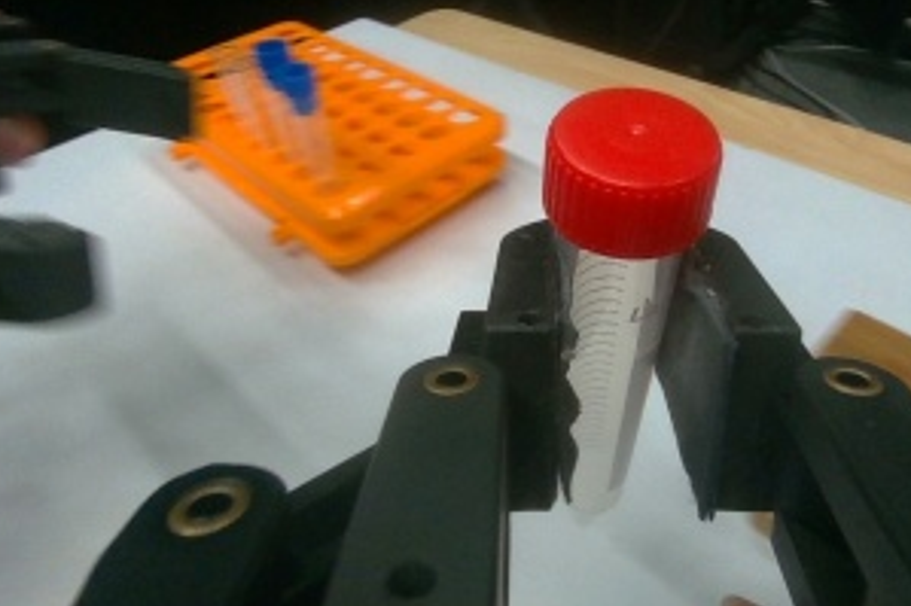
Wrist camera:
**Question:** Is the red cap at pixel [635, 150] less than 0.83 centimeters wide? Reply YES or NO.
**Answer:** NO

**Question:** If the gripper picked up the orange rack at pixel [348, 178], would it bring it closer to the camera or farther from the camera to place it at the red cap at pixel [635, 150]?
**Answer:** closer

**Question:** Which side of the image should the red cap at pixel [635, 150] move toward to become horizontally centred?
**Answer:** left

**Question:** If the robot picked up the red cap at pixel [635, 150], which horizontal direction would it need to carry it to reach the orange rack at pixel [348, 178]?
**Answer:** left

